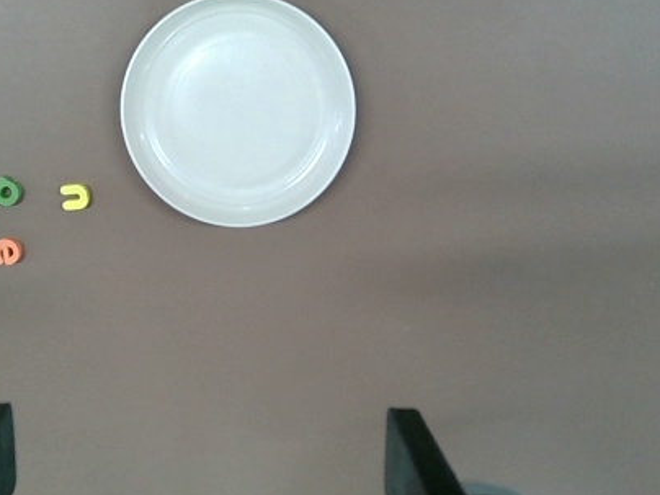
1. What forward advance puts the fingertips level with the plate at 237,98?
Around 403 mm forward.
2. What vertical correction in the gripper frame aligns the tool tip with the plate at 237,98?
Move the gripper 95 mm up.
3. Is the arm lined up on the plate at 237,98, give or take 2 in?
no
